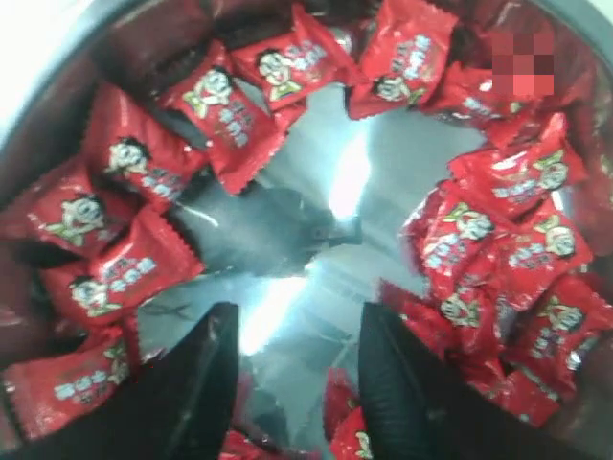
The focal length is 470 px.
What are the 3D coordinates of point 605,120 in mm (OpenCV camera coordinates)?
(96, -29, 152)

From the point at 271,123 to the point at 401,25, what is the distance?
49 mm

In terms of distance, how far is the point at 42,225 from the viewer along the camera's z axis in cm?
13.3

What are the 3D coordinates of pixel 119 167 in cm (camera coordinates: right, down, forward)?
(-5.3, -1.3, 13.6)

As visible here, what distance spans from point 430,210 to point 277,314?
0.069 metres

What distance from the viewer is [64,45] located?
0.370 feet

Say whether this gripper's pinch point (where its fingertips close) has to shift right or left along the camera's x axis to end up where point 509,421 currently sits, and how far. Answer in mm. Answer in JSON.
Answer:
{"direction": "right", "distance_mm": 31}

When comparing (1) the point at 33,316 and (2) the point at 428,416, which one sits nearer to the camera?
(2) the point at 428,416

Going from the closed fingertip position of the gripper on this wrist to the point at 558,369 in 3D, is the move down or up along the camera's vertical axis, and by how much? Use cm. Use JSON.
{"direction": "down", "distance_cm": 2.5}

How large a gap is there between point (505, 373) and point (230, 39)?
0.502 ft

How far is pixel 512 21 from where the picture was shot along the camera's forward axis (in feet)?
0.464

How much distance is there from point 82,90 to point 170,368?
0.081m

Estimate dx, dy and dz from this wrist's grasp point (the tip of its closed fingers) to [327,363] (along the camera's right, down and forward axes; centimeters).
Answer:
(0.9, 2.6, 6.0)

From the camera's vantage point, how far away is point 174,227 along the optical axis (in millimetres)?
164

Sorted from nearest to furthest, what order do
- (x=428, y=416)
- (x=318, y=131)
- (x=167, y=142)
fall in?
(x=428, y=416) < (x=167, y=142) < (x=318, y=131)

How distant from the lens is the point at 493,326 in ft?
0.546

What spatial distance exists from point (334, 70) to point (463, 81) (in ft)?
0.135

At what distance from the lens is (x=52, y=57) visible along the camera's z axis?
0.372 ft

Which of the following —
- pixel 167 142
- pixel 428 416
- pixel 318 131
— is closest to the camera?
pixel 428 416

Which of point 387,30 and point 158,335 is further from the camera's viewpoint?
point 158,335

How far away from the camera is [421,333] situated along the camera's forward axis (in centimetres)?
16.6

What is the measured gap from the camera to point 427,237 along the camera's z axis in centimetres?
16.6

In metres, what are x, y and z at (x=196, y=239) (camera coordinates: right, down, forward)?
(-0.038, 0.010, 0.166)

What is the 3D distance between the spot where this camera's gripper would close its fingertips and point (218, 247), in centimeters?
5.9

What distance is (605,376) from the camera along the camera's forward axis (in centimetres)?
16.8

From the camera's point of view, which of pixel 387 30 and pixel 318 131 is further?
pixel 318 131
